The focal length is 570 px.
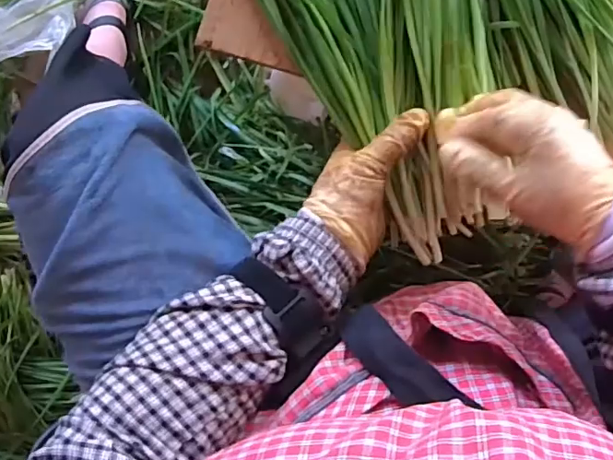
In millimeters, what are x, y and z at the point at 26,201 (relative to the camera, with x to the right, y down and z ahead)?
(-197, -15, 360)

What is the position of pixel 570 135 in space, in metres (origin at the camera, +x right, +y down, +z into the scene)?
(0.159, -0.056, 0.312)

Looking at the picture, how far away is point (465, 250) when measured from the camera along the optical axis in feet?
2.30

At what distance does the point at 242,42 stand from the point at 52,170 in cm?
18.1

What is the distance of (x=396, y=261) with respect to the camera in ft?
2.09

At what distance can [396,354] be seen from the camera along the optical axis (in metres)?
0.34

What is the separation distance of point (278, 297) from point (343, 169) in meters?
0.10

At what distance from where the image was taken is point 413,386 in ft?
1.06

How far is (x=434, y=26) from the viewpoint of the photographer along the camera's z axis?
0.38 m

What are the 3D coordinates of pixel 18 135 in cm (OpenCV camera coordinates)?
(-20.9, -6.1, 36.4)

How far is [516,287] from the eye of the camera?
2.403 ft

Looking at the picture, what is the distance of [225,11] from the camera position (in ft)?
1.41

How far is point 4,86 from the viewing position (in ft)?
2.53

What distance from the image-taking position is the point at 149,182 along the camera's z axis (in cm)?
38.6
